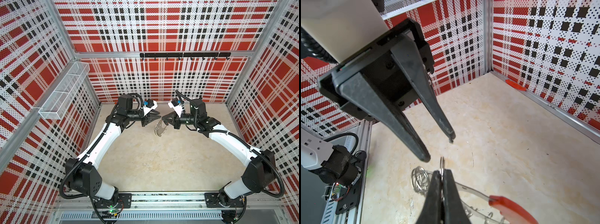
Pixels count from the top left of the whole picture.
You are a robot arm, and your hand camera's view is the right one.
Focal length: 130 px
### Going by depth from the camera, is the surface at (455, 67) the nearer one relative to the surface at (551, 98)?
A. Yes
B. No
B.

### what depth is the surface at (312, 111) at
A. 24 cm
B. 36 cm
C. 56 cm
C.

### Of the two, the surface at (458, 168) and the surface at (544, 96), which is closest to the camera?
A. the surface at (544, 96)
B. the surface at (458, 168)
B.

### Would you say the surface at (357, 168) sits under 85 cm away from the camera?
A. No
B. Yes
B.

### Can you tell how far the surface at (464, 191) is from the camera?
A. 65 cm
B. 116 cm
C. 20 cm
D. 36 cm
D.

